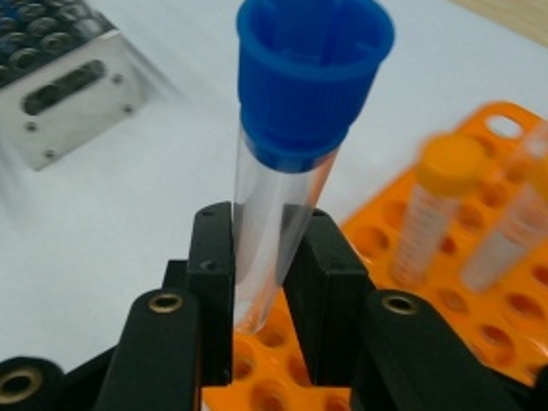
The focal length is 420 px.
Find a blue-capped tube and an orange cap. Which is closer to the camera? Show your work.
Blue-capped tube: at (317, 35), depth ≈ 5.2 cm
Orange cap: at (450, 166), depth ≈ 13.3 cm
Comparison: 5.2 < 13.3
Closer: blue-capped tube
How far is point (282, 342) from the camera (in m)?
0.192
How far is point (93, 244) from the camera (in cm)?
28.3
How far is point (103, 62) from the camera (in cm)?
29.5
